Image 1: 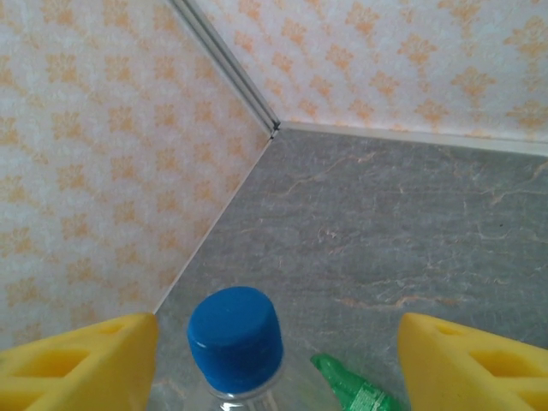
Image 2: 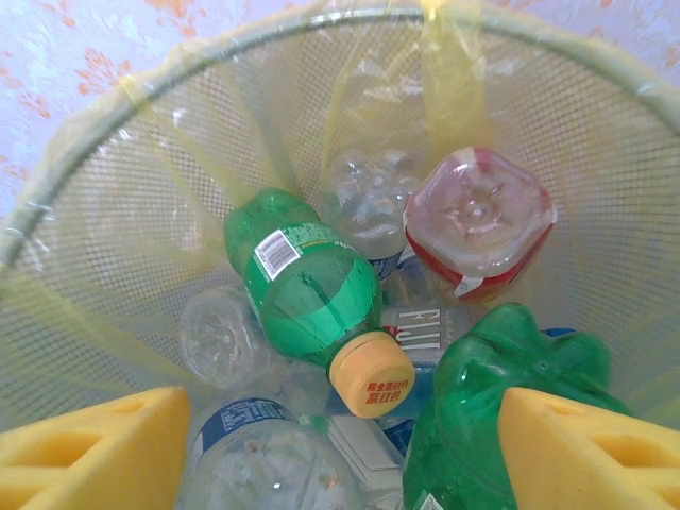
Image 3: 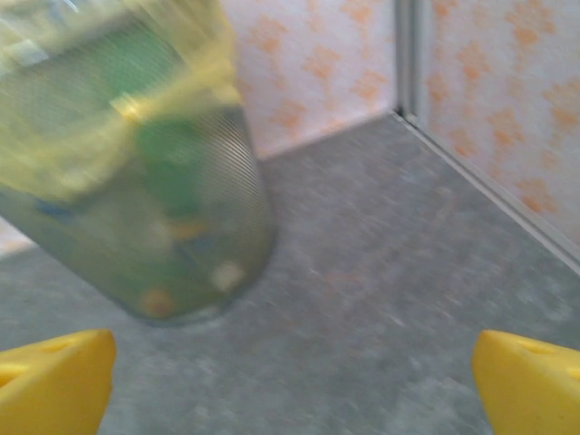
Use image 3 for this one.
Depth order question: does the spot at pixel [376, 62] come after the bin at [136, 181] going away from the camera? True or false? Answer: True
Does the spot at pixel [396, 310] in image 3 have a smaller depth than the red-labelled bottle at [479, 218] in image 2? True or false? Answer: False
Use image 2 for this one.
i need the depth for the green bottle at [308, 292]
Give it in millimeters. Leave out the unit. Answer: 179
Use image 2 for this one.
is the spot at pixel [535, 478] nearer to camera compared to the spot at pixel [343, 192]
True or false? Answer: True
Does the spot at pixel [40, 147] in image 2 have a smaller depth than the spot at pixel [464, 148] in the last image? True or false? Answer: True
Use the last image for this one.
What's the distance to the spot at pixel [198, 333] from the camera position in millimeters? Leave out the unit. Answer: 365
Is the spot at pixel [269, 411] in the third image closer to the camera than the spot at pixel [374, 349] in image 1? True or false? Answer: True
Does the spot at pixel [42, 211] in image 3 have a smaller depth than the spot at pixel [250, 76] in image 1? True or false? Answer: True
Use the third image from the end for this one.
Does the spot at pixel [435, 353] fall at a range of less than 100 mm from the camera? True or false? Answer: True
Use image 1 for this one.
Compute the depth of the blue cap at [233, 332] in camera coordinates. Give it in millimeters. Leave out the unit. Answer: 108
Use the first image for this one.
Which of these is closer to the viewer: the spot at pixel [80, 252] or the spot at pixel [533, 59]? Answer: spot at pixel [533, 59]
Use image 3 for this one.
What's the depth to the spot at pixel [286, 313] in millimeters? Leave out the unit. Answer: 360
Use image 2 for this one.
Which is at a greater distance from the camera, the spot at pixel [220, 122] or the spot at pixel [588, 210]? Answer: spot at pixel [220, 122]
